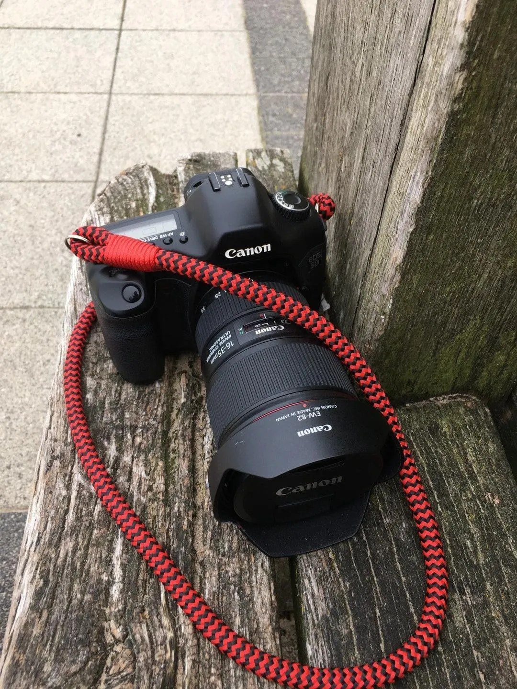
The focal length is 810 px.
[request] Guess the length of the zoom ring at <272, 380>.
A. 3.7 centimeters
B. 7.3 centimeters
C. 1.8 centimeters
[reply] B
[request] Tell me how wide the lens hood is.
A. 9.7 centimeters
B. 6.0 centimeters
[reply] A
[request] will need to grip the zoom lens at <283, 422>, how wide is it
A. 25.7 centimeters
B. 14.0 centimeters
C. 7.6 centimeters
D. 4.1 centimeters
[reply] C
[request] So how far away from us is the camera grip in this picture?
A. 183.1 centimeters
B. 94.2 centimeters
C. 48.4 centimeters
D. 356.1 centimeters
[reply] C
